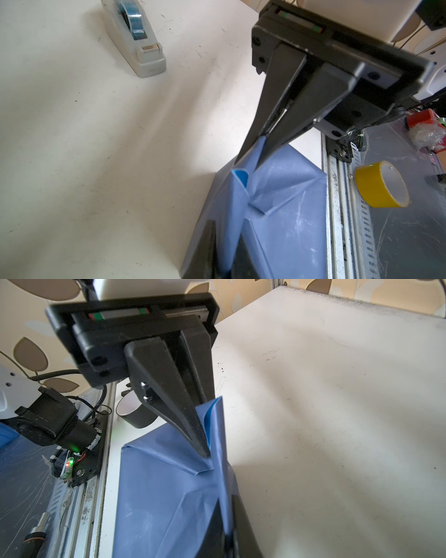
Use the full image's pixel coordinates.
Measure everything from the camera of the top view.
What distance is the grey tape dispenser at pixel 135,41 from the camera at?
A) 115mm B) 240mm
B)
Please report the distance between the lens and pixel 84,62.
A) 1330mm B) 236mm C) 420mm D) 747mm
B)
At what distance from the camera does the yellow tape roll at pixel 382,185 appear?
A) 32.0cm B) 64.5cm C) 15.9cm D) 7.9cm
A)
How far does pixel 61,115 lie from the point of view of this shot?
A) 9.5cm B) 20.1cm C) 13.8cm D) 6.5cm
B)
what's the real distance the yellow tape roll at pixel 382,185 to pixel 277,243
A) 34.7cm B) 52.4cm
A)
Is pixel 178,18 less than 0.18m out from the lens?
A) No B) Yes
A)
